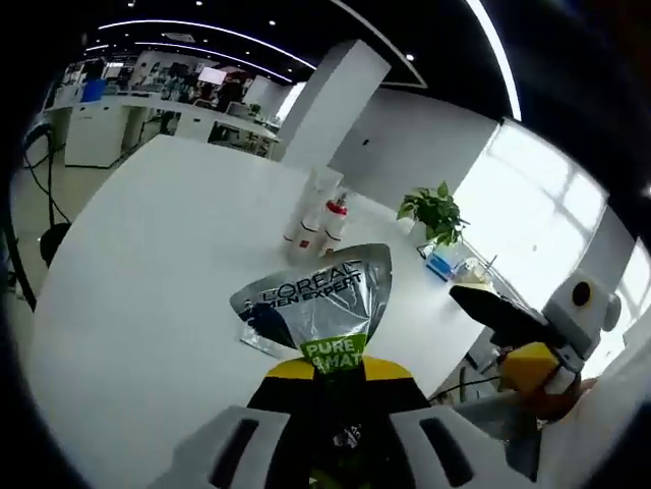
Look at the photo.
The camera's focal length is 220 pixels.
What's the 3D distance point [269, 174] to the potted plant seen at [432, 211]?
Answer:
About 82.5 cm.
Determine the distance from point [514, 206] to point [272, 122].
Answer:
About 489.1 cm.
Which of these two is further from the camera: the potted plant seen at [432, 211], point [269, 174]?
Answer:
The potted plant seen at [432, 211].
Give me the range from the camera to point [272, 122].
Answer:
About 408.8 cm.
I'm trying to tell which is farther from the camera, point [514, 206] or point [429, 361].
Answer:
Point [514, 206].
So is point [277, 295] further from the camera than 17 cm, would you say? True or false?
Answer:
False.
